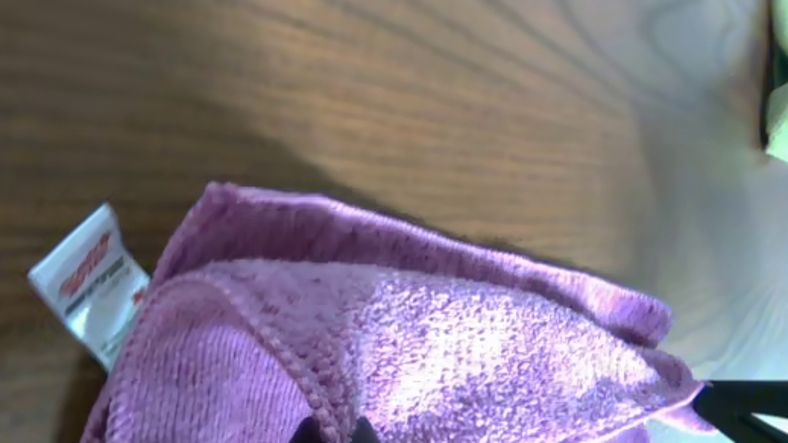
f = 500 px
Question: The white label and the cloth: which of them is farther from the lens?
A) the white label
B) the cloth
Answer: B) the cloth

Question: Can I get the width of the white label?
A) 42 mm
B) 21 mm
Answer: B) 21 mm

